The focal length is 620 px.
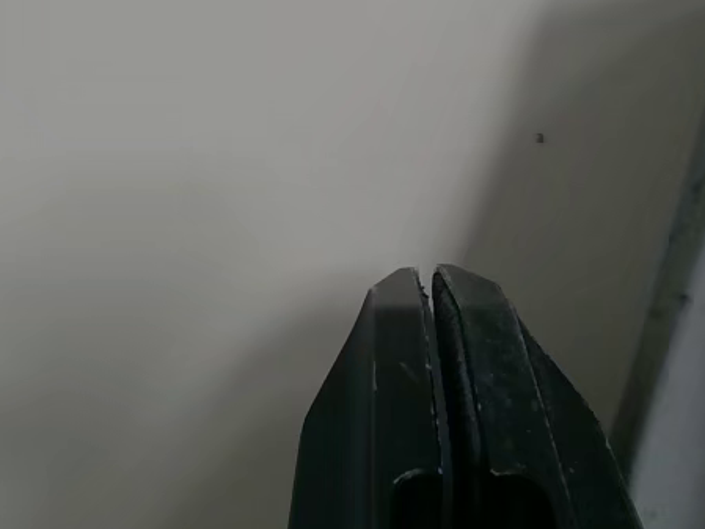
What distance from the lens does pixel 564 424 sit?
2.53 inches

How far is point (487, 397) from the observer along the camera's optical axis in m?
0.065

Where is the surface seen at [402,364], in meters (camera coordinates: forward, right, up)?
(0.069, 0.006, -0.011)

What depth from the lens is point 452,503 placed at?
65mm

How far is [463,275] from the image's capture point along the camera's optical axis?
0.086 m

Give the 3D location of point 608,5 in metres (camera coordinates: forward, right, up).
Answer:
(0.137, 0.060, 0.061)

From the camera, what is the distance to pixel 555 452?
61mm

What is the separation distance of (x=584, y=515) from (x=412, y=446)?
1.7cm

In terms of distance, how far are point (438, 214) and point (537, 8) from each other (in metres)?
0.056

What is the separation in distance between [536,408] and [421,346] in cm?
1.4

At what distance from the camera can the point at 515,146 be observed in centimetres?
13.7

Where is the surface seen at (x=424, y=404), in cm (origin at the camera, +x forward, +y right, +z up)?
(6.5, 0.8, -1.4)

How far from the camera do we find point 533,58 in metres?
0.140

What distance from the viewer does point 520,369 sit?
0.069 m

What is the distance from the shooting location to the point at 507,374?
0.068 meters

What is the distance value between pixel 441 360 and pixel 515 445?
0.62 inches

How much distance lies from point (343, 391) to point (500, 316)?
2.2cm
